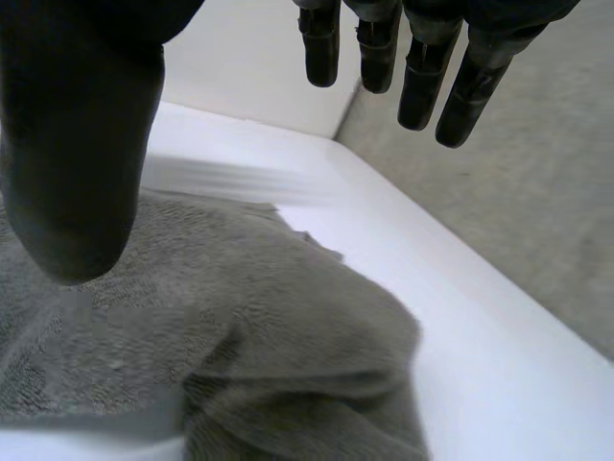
Q1. Checking: how far is point 474,160 from my camera right now?
A1. 68.5 cm.

Q2. Which object lies further away from the lens, point 597,392 or point 486,137?
A2. Point 486,137.

Q3. For this image, determine the depth of point 578,310.
A3. 55.2 cm.

Q4. Find the distance between point 486,137 and point 589,362.
A4. 38.3 cm.

